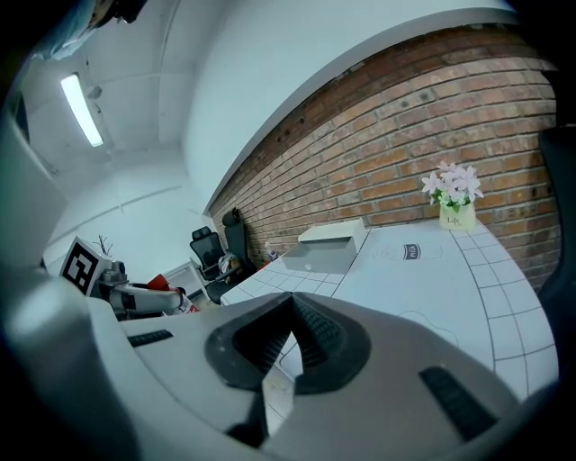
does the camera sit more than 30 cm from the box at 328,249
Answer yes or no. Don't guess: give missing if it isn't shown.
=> yes
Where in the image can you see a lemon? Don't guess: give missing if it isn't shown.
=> missing
